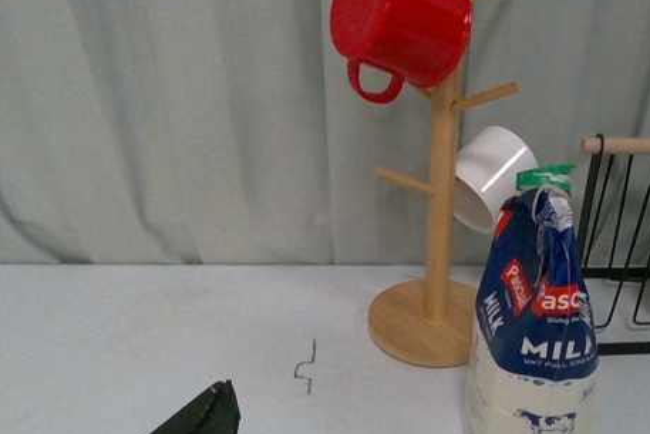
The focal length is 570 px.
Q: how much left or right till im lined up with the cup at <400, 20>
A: Left: 1.3 cm.
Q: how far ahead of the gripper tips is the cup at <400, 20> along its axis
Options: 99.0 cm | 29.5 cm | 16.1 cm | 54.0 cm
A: 29.5 cm
